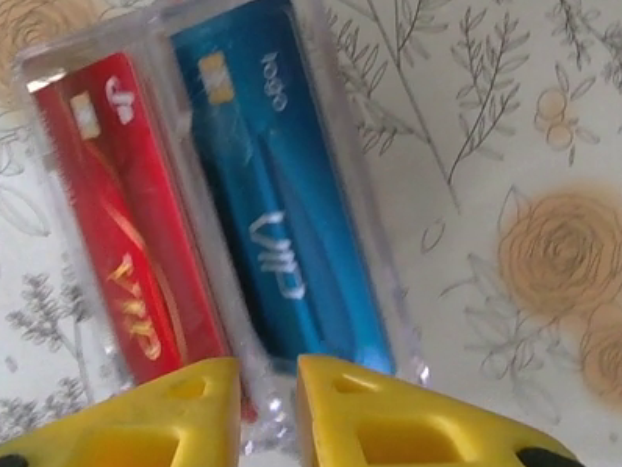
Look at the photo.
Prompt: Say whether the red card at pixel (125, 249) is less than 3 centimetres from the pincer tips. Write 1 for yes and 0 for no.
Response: 0

